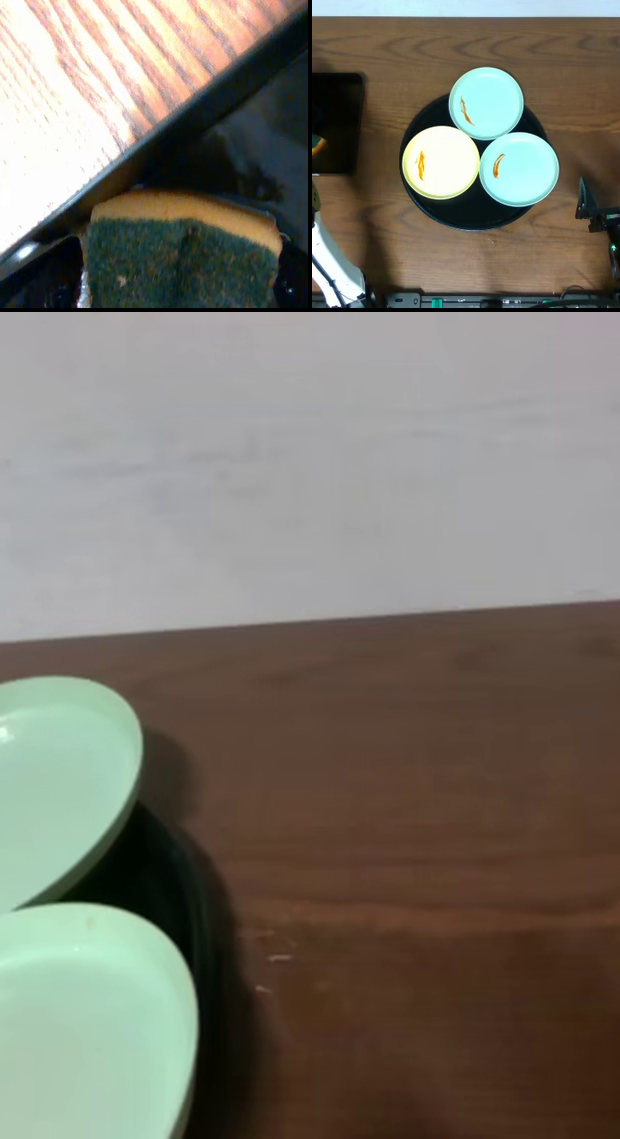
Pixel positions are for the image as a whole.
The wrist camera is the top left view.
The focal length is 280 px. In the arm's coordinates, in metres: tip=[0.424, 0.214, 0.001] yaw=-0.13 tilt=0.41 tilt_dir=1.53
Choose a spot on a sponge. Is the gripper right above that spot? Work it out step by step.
Sponge: pixel (183, 251)
Where the gripper would land: (174, 252)
Error right in the picture ≈ 0.003 m
Error up in the picture ≈ 0.009 m
Picture right, in the arm's axes = (cos(yaw), sin(yaw)) = (cos(-0.13), sin(-0.13)) = (0.992, -0.130)
Picture up, in the arm's axes = (-sin(yaw), cos(yaw)) = (0.130, 0.992)
Move = error right * picture right + error up * picture up = 0.003 * (0.992, -0.130) + 0.009 * (0.130, 0.992) = (0.004, 0.009) m
Goal = tip + move = (0.424, 0.214) + (0.004, 0.009) = (0.428, 0.223) m
Distance to move = sqrt(0.004^2 + 0.009^2) = 0.010 m
Lined up (within 0.02 m)? 0.010 < 0.02, so yes
